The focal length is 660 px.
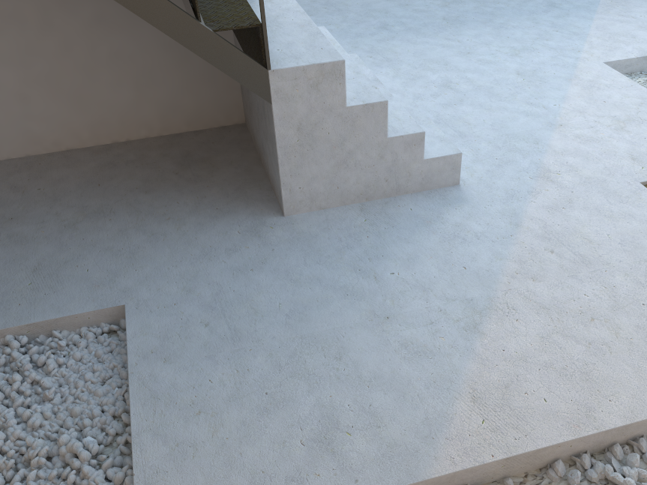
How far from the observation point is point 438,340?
98.9 inches

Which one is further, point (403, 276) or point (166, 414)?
point (403, 276)

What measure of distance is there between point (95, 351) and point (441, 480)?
1.47m

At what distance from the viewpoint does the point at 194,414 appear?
2.28 meters

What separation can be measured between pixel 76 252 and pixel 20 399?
868mm

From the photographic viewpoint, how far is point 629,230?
304 centimetres

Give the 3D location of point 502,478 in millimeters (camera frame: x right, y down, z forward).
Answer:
(592, 779, 2113)

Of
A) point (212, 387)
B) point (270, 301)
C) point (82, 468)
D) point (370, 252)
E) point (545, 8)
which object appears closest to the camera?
point (82, 468)

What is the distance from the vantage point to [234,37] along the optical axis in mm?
3898

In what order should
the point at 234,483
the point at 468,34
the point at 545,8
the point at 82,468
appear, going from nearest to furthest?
the point at 234,483 < the point at 82,468 < the point at 468,34 < the point at 545,8

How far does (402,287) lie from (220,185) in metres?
1.29

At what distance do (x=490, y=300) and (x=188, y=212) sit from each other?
5.17 ft

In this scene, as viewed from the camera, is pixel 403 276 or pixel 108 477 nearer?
pixel 108 477

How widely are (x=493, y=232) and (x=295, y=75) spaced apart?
115 centimetres

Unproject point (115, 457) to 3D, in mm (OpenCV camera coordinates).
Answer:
(-721, 746, 2270)

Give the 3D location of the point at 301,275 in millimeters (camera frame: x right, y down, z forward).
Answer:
(-98, 145, 2899)

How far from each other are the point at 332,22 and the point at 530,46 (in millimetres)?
1675

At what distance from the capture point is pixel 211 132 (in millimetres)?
4129

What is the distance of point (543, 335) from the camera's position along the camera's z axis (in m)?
2.50

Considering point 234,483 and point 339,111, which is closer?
point 234,483

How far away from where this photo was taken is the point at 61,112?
3906mm

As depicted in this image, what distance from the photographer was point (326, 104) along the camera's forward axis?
3038 millimetres

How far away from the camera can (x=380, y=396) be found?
7.53 ft
